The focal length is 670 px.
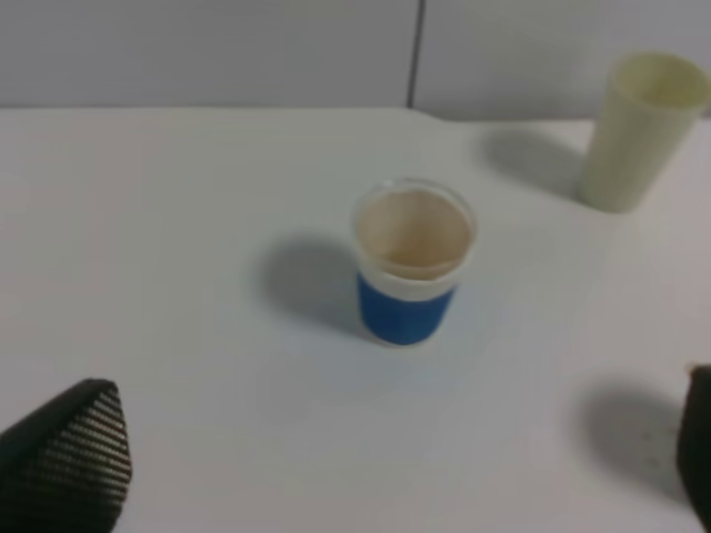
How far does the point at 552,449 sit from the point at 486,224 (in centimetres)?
17.1

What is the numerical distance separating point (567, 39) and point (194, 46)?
0.29m

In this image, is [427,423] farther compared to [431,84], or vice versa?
[431,84]

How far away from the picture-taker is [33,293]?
1.370 feet

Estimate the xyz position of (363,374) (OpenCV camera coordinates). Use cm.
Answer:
(0.1, 6.1, 38.9)

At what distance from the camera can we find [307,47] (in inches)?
20.82

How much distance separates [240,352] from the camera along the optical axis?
39.5 centimetres

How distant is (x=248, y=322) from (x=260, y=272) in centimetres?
4.0

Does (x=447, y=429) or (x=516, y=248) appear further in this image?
(x=516, y=248)

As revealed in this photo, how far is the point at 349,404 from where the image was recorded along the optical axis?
0.38 meters

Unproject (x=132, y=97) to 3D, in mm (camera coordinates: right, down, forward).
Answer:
(-186, -140, 552)

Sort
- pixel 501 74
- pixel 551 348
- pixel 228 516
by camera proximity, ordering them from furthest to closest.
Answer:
pixel 501 74
pixel 551 348
pixel 228 516

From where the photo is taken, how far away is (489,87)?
1.833 ft

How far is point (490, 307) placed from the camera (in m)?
0.43

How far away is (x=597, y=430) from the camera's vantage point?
374 millimetres

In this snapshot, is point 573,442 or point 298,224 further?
point 298,224

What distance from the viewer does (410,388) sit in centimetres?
38.5

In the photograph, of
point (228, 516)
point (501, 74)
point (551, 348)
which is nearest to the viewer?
point (228, 516)

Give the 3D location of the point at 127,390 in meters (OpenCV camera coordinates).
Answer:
(-0.130, 0.067, 0.376)

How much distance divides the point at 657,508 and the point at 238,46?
48.9 centimetres

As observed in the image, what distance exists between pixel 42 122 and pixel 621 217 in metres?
0.45

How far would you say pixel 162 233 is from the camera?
455mm

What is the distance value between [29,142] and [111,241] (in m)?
0.13
